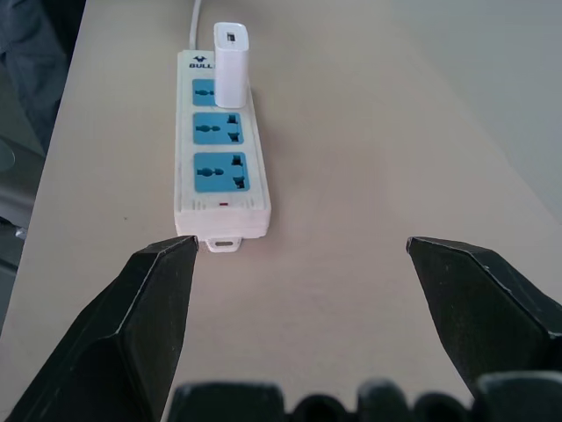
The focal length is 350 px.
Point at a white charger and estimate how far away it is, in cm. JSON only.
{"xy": [231, 35], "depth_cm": 23.3}
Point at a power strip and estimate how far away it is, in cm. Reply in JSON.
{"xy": [221, 193], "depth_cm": 20.6}
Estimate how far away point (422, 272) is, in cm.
9.5
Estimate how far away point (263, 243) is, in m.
0.24
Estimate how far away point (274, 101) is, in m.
0.33
